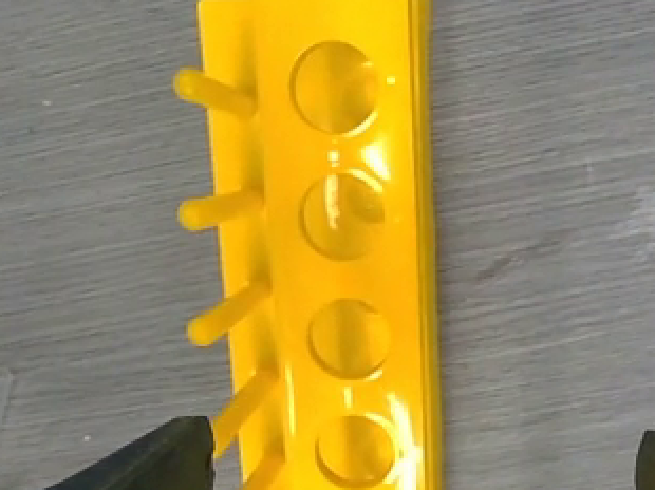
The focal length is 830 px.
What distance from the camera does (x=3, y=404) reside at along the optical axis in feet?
1.102

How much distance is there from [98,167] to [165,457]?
0.206 m

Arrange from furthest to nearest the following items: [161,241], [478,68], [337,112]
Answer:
[161,241] → [478,68] → [337,112]

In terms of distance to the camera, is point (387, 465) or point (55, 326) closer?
point (387, 465)

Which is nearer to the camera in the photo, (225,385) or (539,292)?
(539,292)

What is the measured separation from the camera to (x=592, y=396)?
298 mm

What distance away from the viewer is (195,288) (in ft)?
1.042

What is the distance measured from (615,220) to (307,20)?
142 millimetres

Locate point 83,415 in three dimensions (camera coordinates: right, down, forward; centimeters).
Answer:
(-9.4, 6.7, 33.1)

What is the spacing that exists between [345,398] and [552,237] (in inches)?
4.57

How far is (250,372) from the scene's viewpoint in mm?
301

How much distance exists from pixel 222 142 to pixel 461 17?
0.301 feet

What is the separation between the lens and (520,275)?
297 mm

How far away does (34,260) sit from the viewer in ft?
1.070

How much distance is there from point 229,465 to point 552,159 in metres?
0.170

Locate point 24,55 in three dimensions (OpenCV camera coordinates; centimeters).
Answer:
(-10.5, -6.5, 31.6)

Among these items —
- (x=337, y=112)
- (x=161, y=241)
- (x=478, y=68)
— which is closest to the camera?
(x=337, y=112)

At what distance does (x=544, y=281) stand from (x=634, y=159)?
54 mm

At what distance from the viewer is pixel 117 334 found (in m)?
0.325

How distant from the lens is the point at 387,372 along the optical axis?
21.6cm

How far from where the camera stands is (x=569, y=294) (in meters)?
0.295

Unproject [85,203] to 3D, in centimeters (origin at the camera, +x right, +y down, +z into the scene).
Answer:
(-8.7, -1.4, 32.0)
